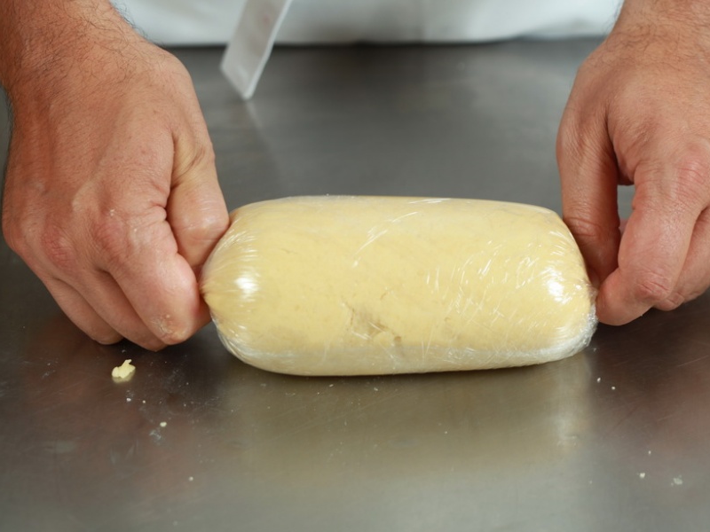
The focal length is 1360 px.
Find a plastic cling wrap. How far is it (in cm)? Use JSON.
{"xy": [396, 286], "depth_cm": 56.8}
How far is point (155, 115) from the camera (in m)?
0.581
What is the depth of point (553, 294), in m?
0.573
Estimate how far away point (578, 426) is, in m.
0.559
